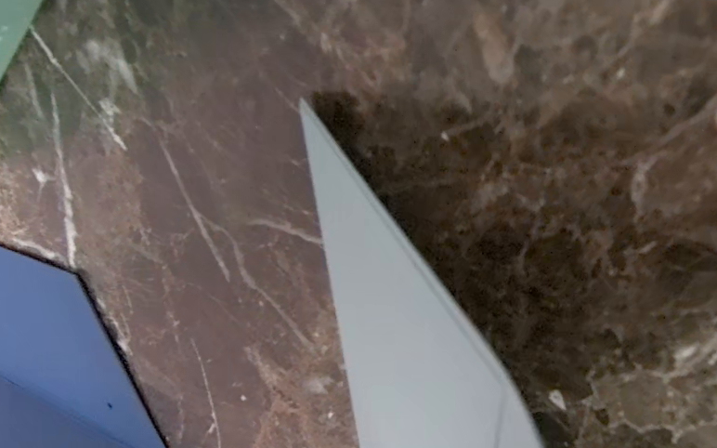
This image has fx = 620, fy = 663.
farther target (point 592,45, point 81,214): Point 81,214.
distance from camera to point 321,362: 199 millimeters.
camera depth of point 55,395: 404 millimeters.
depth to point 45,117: 245 millimeters.
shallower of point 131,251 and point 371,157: Point 371,157.
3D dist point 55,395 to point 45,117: 211 millimeters.
